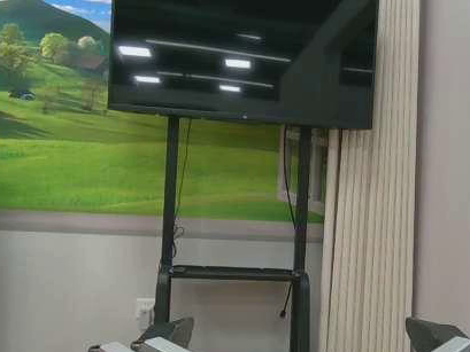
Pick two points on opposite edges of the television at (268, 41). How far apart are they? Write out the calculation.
Real span ≈ 94.0 cm
Edges: (112, 30), (373, 50)
Span in pixels = sqrt((373 - 112)^2 + (50 - 30)^2) = 262 px
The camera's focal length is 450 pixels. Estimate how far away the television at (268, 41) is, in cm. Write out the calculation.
Depth = focal length * real span / span in pixels = 450 * 94.0 / 262 = 161.5 cm
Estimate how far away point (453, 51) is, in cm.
162.8
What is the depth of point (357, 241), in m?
1.799
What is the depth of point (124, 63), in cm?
156.2
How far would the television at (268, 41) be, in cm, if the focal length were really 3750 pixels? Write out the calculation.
Depth = focal length * real span / span in pixels = 3750 * 94.0 / 262 = 1345.4 cm
